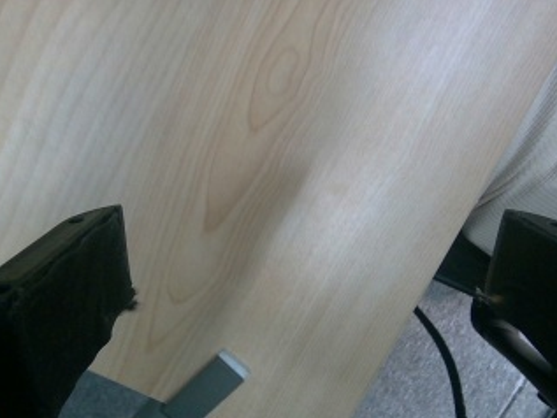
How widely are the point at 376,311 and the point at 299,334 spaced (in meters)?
0.045

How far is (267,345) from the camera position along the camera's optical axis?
21.2 cm

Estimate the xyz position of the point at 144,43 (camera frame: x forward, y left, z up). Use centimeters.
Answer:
(18.8, 6.6, 8.2)

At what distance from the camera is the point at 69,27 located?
0.184 meters

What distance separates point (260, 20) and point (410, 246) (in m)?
0.143

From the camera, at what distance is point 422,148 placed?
0.204 m

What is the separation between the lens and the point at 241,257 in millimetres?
205

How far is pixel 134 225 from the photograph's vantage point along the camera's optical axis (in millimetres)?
199

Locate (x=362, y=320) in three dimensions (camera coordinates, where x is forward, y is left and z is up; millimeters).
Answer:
(214, -47, -63)

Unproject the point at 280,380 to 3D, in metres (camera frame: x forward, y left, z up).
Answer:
(0.215, -0.001, -0.097)

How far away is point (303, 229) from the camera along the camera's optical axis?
0.205m

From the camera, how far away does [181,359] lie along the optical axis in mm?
209

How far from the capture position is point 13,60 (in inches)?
7.27

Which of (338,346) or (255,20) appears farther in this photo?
(338,346)

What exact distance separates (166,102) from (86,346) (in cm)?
14.4

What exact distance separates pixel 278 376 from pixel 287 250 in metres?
0.073

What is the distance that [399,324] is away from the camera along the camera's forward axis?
21.6 cm

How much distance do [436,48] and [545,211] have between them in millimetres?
151

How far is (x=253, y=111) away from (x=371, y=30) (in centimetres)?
7.3
